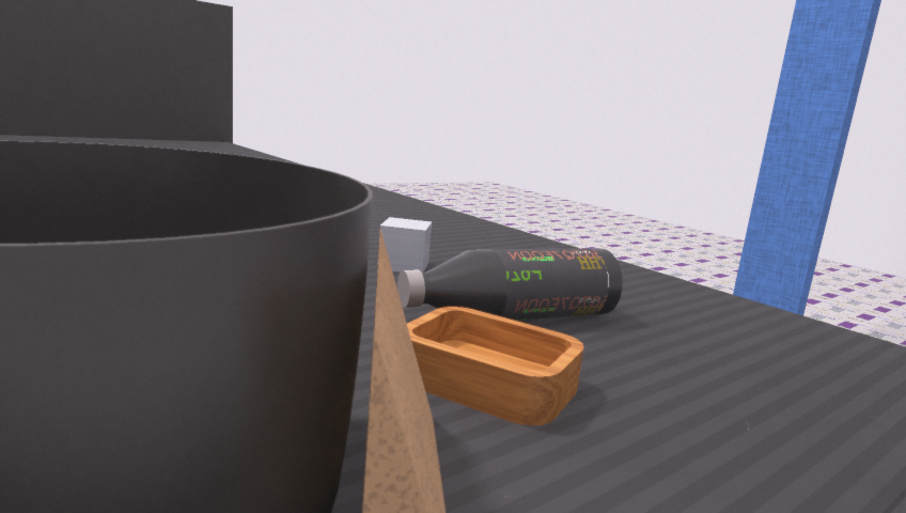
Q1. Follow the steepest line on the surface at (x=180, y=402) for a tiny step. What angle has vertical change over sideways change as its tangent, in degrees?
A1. 88

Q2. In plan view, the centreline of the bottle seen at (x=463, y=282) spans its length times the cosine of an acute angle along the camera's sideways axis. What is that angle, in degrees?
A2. 23

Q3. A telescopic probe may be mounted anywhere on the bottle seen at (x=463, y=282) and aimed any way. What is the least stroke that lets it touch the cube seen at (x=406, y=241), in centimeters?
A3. 10.6

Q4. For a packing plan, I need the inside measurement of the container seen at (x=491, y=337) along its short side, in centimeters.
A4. 6.5

